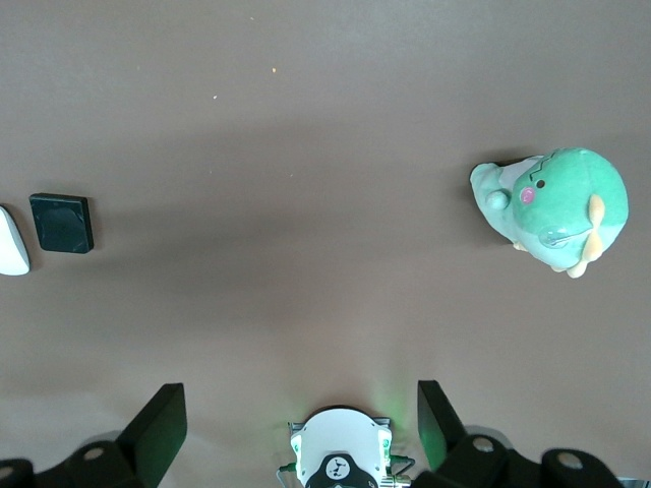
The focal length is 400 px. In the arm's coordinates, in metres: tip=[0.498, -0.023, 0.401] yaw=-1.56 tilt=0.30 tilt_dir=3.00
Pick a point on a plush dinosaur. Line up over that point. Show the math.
Plush dinosaur: pixel (556, 203)
Spot straight below the gripper: (329, 171)
Error right in the picture ~ 0.223 m
Error up in the picture ~ 0.006 m (measured parallel to the ground, though from here the point appears below the landing spot)
Picture right, in the arm's axes = (cos(yaw), sin(yaw)) = (cos(-1.56), sin(-1.56)) = (0.011, -1.000)
Picture up, in the arm's axes = (-sin(yaw), cos(yaw)) = (1.000, 0.011)
Move = error right * picture right + error up * picture up = 0.223 * (0.011, -1.000) + 0.006 * (1.000, 0.011) = (0.008, -0.223) m
New position = tip + move = (0.498, -0.023) + (0.008, -0.223) = (0.506, -0.246) m
Length of the move = sqrt(0.008**2 + (-0.223)**2) = 0.223 m
Already lined up (within 0.02 m)? 0.223 >= 0.02, so no
